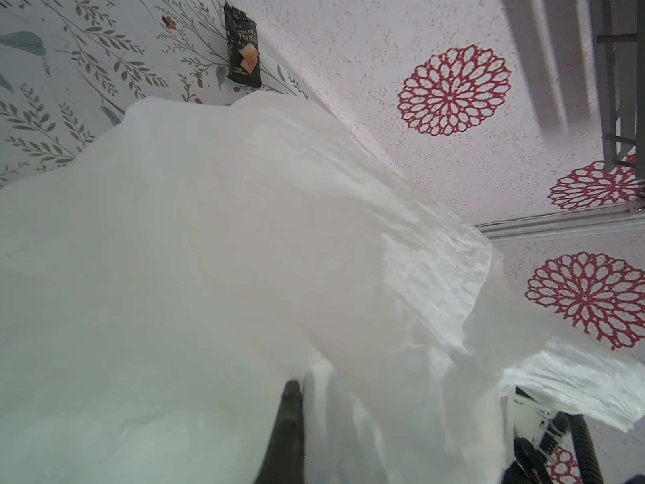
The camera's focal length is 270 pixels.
**Pixel 613,36 is how far from pixel 602,235?
A) 0.574 m B) 0.312 m**
A

**Which is at a greater distance from the camera, pixel 190,76 or pixel 323,55?
A) pixel 323,55 B) pixel 190,76**
A

**How far into the scene is pixel 436,139, counting from the camera?
A) 1.016 m B) 0.568 m**
B

**What's the range from the camera to pixel 613,36?
A) 0.281 m B) 0.413 m C) 0.607 m**
A

**Give me the range from the camera to pixel 123,22.
A) 0.163 m B) 0.057 m C) 0.275 m D) 0.097 m**
C

**Along the viewing direction, how far away is pixel 270,88?
A) 0.626 m B) 0.989 m C) 0.397 m D) 0.252 m**
C

